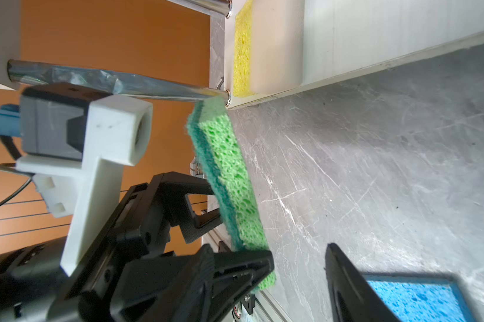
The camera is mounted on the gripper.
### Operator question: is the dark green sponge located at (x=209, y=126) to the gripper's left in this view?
Yes

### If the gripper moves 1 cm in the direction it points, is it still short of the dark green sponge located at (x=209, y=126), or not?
Yes

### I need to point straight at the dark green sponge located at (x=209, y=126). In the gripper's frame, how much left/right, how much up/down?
Left by 2.9 cm; up by 5.2 cm

